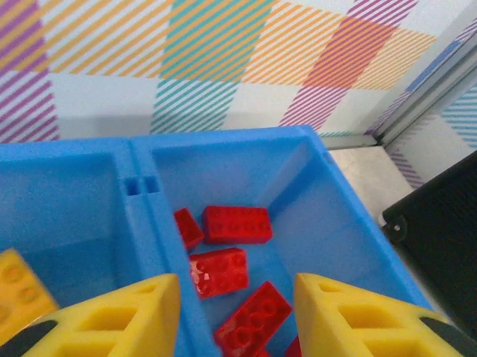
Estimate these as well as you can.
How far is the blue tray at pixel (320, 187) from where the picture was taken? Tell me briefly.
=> The camera sees the blue tray at pixel (320, 187) at a depth of 23.8 centimeters.
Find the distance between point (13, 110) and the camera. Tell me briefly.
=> Point (13, 110) appears at a camera distance of 24.3 centimeters.
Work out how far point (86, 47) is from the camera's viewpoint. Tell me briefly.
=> The camera is separated from point (86, 47) by 22.3 centimeters.
